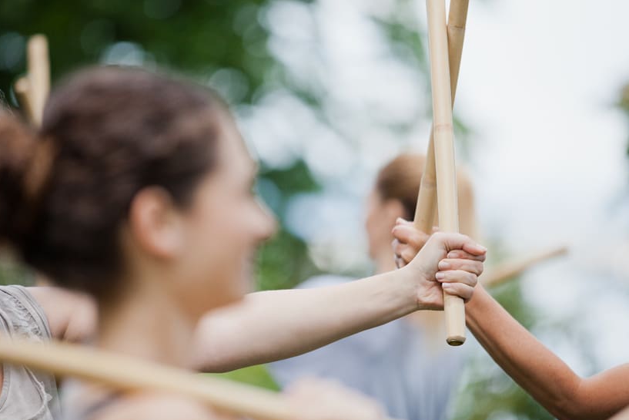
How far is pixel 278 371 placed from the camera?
27.5 ft

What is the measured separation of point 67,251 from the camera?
3086 millimetres

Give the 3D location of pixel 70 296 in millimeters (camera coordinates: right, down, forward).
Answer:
(-671, 237, 5315)

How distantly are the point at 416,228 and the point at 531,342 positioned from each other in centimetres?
48

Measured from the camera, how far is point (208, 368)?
17.0 ft

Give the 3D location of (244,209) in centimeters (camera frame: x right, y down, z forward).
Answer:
(-11, 0, 315)

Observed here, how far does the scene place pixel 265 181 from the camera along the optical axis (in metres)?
16.9

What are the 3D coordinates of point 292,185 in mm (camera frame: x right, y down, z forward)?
(-189, -216, 16988)

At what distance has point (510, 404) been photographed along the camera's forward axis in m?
19.5

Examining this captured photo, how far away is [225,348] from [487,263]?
45.0 ft

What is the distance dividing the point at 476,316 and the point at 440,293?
52 centimetres

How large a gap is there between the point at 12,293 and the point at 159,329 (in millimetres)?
2246

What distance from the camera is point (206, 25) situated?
1648cm

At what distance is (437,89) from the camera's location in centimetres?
519

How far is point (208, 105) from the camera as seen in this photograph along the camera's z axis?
3.24 meters

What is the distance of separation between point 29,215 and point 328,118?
15.0 meters

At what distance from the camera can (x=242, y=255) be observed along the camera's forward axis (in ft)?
10.3

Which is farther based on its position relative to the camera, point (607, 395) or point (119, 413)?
point (607, 395)

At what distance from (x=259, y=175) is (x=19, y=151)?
13760 millimetres

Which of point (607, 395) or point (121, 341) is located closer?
point (121, 341)

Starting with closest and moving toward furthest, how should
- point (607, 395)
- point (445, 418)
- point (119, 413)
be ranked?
point (119, 413), point (607, 395), point (445, 418)

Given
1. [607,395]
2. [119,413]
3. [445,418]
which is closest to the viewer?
[119,413]

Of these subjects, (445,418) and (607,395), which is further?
(445,418)
